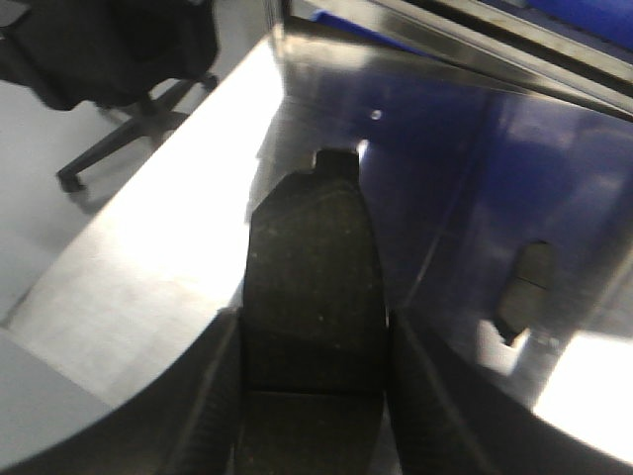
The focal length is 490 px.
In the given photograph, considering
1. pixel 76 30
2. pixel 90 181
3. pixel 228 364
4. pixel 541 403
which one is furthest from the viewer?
pixel 90 181

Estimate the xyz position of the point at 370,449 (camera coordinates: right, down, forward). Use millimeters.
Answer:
(13, 54, 118)

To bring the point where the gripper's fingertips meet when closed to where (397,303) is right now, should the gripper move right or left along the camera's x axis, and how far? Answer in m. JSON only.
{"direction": "right", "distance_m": 0.074}

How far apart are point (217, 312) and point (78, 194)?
127.4 centimetres

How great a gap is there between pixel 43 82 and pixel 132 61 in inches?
7.75

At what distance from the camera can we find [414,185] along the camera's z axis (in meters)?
0.53

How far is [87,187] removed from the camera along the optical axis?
1.54 m

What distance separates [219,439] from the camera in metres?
0.09

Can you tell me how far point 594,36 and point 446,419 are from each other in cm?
70.1

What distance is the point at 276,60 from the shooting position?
0.65 metres

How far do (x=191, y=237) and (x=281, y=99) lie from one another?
22.2 cm

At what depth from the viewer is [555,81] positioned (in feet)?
2.03

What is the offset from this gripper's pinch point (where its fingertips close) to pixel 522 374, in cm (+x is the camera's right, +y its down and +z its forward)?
(17.2, 9.7, 29.2)

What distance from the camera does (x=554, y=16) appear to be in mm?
637

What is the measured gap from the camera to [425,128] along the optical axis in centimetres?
57.8

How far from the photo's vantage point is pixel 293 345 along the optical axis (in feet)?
0.37

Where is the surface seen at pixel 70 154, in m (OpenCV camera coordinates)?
(-0.802, -0.223, 1.611)

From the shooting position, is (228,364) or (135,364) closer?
(228,364)

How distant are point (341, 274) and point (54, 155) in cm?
174.2

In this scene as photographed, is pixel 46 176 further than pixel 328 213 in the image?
Yes

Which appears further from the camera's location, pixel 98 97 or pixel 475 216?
pixel 98 97

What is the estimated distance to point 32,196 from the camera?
59.82 inches

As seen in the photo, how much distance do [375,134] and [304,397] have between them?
1.594ft

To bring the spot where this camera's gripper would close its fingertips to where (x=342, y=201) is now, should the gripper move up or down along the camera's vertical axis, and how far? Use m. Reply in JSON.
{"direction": "up", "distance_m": 0.035}

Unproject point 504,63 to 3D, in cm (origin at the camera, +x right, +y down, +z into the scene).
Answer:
(24.0, -20.3, 62.9)

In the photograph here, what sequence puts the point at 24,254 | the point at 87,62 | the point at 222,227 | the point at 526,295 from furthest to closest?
1. the point at 24,254
2. the point at 87,62
3. the point at 222,227
4. the point at 526,295

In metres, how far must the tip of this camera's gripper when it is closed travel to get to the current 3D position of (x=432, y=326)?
0.34
